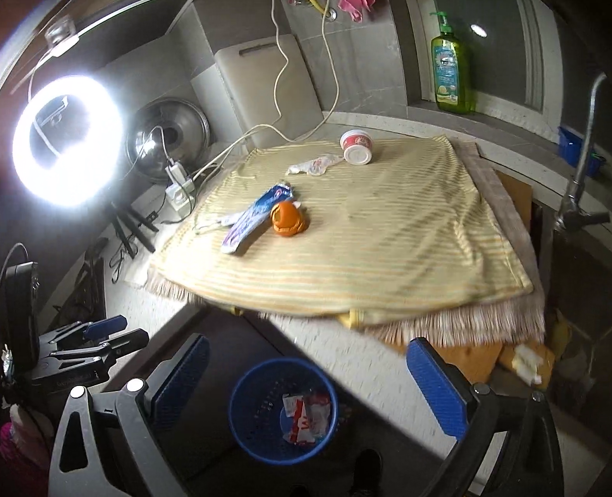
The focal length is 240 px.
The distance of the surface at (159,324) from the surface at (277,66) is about 720 mm.
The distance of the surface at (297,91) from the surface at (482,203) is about 619 mm.
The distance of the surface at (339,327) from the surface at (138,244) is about 555 mm.
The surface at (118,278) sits 451 mm from the camera.
